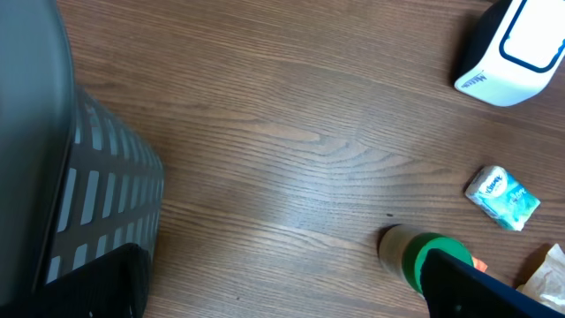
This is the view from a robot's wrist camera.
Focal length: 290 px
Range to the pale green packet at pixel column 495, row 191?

Approx. 36.2 cm

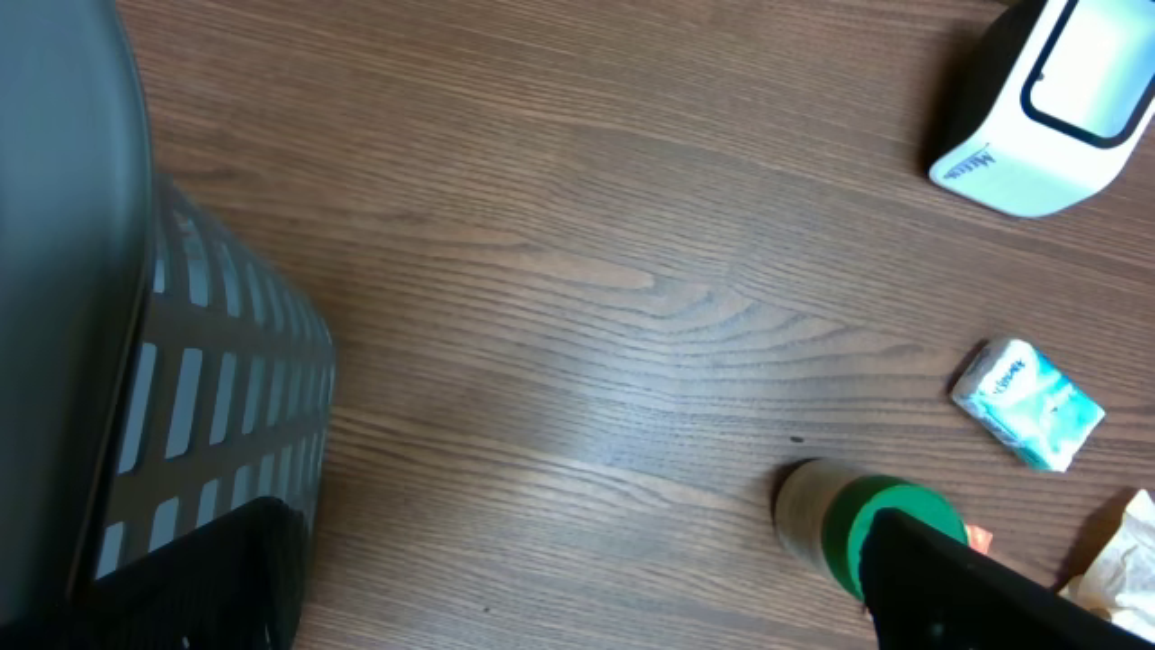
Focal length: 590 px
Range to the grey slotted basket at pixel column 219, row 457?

Approx. 17.3 cm

